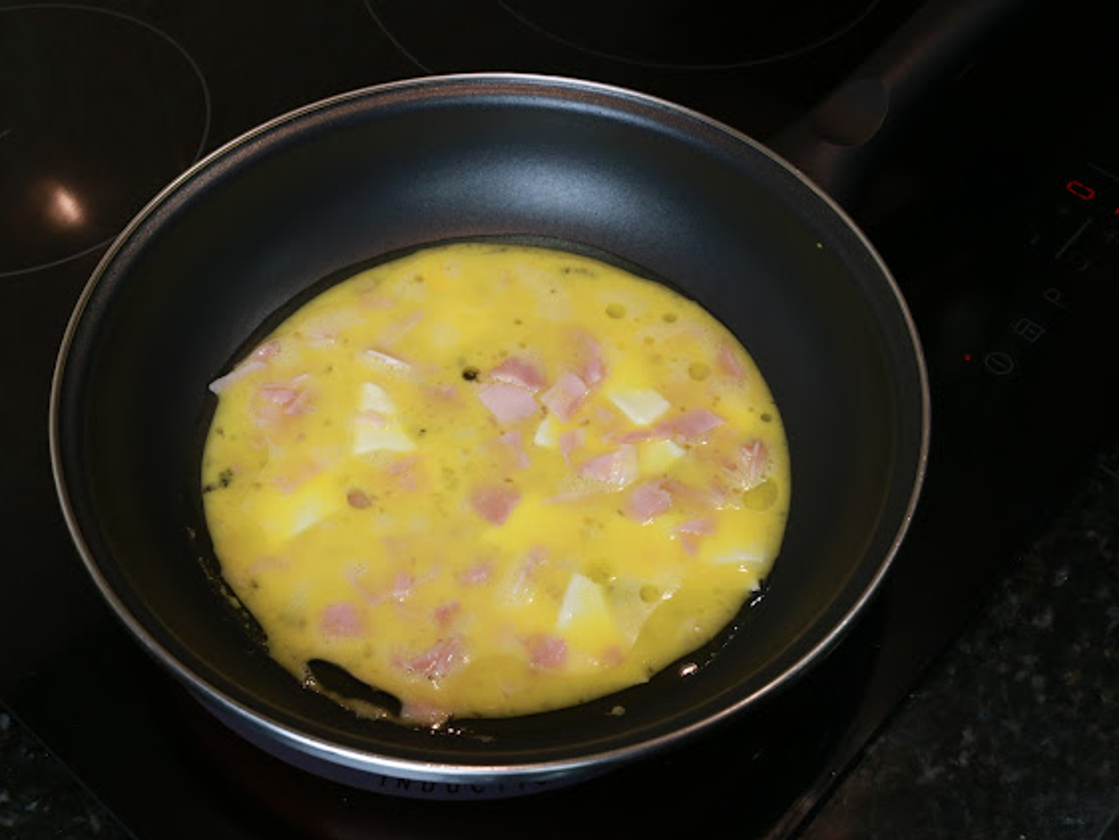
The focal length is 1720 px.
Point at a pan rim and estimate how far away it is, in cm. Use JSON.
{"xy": [454, 765], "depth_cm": 41.0}
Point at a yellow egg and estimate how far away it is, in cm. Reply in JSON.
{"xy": [496, 480], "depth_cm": 51.9}
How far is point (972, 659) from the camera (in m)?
0.485
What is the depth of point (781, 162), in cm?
52.9
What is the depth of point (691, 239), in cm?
56.7
